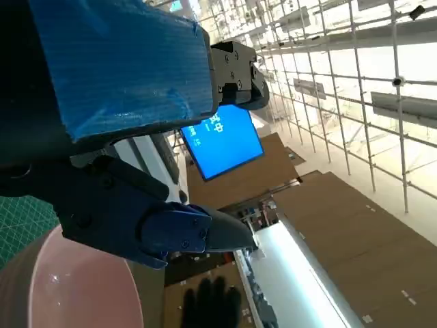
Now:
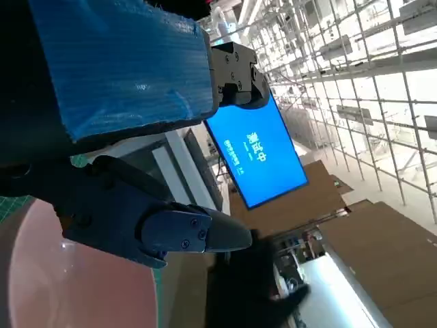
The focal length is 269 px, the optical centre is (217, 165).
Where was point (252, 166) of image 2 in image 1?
[209, 137]
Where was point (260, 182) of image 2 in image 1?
[217, 154]
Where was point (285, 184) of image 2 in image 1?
[241, 155]
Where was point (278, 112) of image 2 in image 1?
hidden
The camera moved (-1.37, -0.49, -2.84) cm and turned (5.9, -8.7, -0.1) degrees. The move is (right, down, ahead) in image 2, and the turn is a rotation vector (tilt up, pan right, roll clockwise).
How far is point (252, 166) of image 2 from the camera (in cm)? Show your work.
In image 1: (209, 137)
Lens distortion: small
Without the rotation = (209, 137) rotated by (-5.9, 8.7, 0.1) degrees = (250, 165)
Parallax in x = 250 − 252 = -2 px, too small to triangulate
Depth by eye ≈ 130.9 cm
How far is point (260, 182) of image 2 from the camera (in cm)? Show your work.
In image 1: (217, 154)
Lens distortion: small
Without the rotation = (217, 154) rotated by (-5.9, 8.7, 0.1) degrees = (258, 182)
Parallax in x = 258 − 260 = -2 px, too small to triangulate
Depth by eye ≈ 132.3 cm
